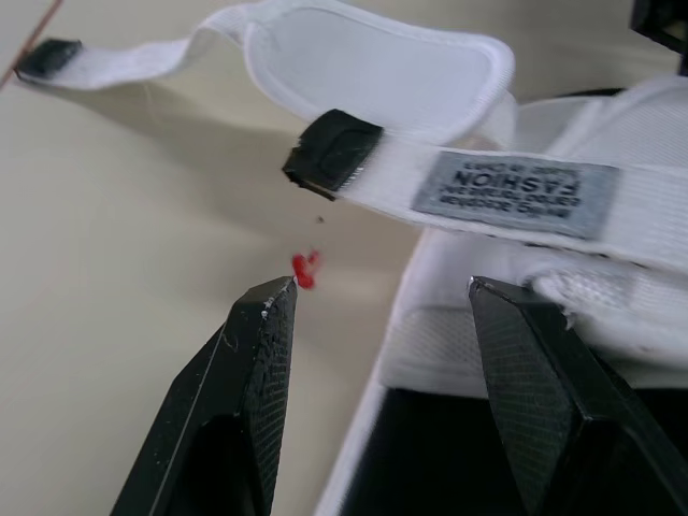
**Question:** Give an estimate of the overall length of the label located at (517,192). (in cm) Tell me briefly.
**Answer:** Probably 3.5 centimetres.

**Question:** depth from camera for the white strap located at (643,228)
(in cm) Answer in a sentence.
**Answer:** I'd estimate 7.4 centimetres.

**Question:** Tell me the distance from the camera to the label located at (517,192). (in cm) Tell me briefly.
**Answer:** About 8.4 centimetres.

